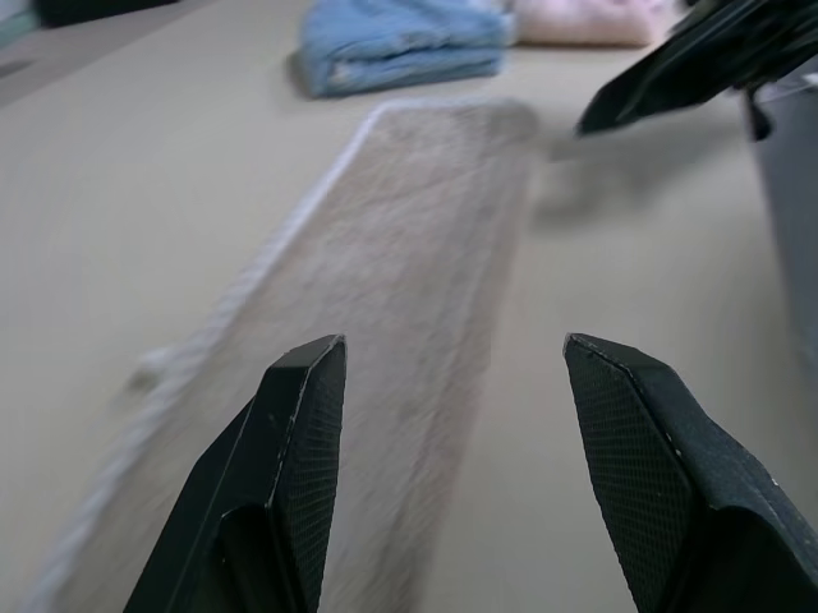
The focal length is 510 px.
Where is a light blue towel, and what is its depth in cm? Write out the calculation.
Pixel: (362, 45)
Edges: (300, 48), (502, 48)
Apparent span = 502 - 300 = 202 px
True span ≈ 15.8 cm
Depth = focal length * true span / apparent span = 510 * 15.8 / 202 = 39.9 cm
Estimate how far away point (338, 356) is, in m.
0.101
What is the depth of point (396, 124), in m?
0.348
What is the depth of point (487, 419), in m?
0.174
